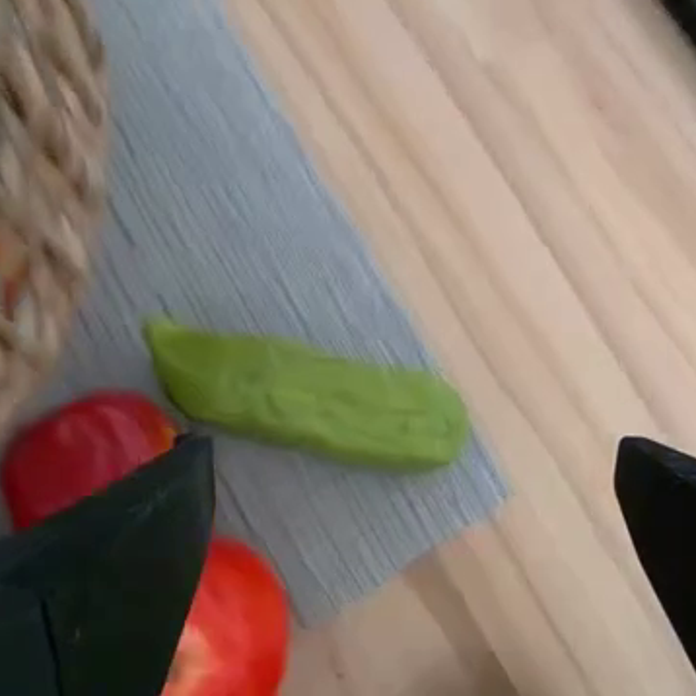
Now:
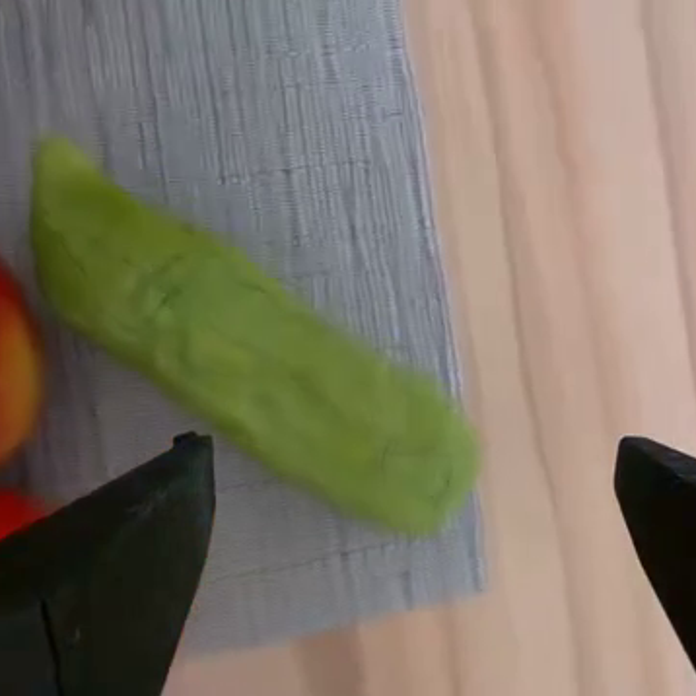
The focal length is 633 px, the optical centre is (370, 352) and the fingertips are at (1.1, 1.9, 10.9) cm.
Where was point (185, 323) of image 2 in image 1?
[266, 389]
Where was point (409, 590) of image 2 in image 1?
[460, 510]
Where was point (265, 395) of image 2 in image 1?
[325, 411]
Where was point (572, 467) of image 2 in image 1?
[530, 390]
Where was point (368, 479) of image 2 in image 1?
[402, 439]
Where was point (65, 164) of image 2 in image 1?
[163, 327]
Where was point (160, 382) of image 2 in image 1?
[262, 432]
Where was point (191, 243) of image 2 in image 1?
[251, 344]
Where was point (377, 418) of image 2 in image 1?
[393, 401]
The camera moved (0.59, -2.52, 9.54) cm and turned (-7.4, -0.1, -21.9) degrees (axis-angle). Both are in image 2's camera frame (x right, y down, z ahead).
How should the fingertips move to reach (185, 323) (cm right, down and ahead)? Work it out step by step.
In image 1: (266, 389)
Lens distortion: small
With the camera's turn undone = (266, 389) rotated by (7.4, 0.1, 21.9) degrees = (276, 268)
Parallax in x = 276 - 185 = 91 px
Pixels from centre = 276 - 370 = -94 px
Depth = (focal length × move right - pixels from centre × move ahead) / parallax = (633 × 0.59 - (-94) × 9.54) / 91 = (373.47 - (-896.76)) / 91 = 1270.23 / 91 = 14.0 cm
Right of the camera = (x - centre x) × depth / focal length = (185 - 370) × 14.0 / 633 = -4.1 cm
Down from the camera = (y - centre y) × depth / focal length = (323 - 352) × 14.0 / 633 = -0.6 cm
From the fingertips = (right, down, depth) - fingertips = (-4.1, -0.6, 14.0) - (1.1, 1.9, 10.9) = (-5.2, -2.5, 3.1) cm
Would the fingertips close on that exact spot? no
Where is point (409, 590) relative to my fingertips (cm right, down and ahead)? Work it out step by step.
In image 1: (460, 510)
Lens distortion: small
With the camera's turn undone = (460, 510) rotated by (7.4, 0.1, 21.9) degrees = (410, 449)
Parallax in y = 449 - 590 = -141 px
Pixels from centre = 449 - 352 = 97 px
Depth = (focal length × move down - pixels from centre × move ahead) / parallax = (633 × (-2.52) - 97 × 9.54) / (-141) = (-1595.16 - 925.38) / (-141) = -2520.54 / (-141) = 17.9 cm
Right of the camera = (x - centre x) × depth / focal length = (409 - 370) × 17.9 / 633 = 1.1 cm
Down from the camera = (y - centre y) × depth / focal length = (590 - 352) × 17.9 / 633 = 6.7 cm
From the fingertips = (right, down, depth) - fingertips = (1.1, 6.7, 17.9) - (1.1, 1.9, 10.9) = (0.0, 4.8, 7.0) cm
Would the fingertips close on that exact spot? no
